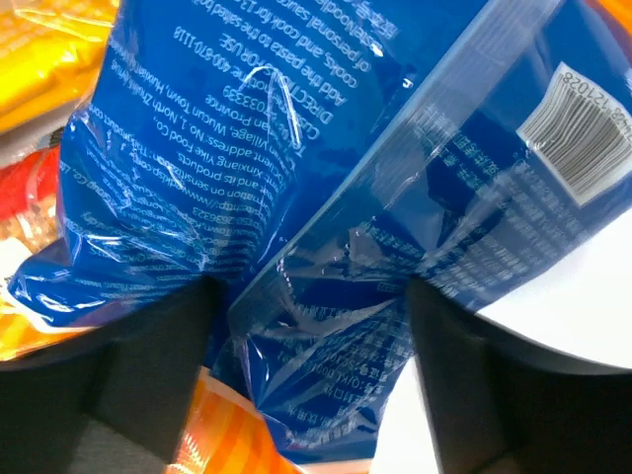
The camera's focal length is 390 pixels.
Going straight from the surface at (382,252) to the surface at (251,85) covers 0.057 m.
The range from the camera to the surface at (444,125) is 0.094 m.
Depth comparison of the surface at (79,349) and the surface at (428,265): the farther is the surface at (428,265).
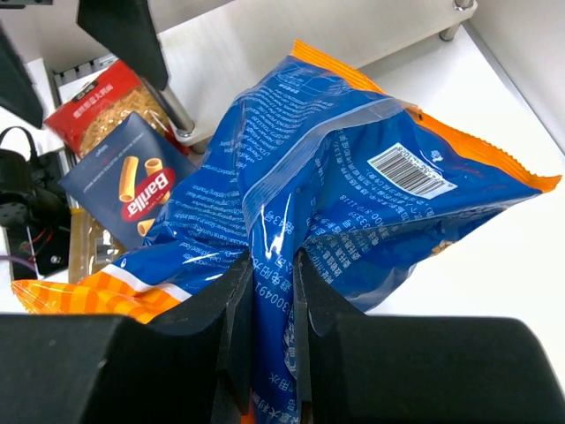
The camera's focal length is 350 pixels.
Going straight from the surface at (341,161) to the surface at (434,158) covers 0.047 m.
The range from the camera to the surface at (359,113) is 0.166 m.
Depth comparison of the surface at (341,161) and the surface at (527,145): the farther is the surface at (527,145).
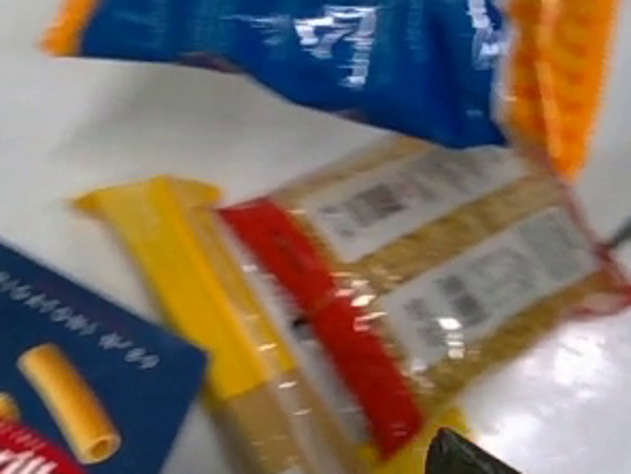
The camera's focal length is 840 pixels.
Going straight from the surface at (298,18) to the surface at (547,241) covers 0.242 m.
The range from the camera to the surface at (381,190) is 0.517 m.
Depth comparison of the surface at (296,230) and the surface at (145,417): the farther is the surface at (296,230).
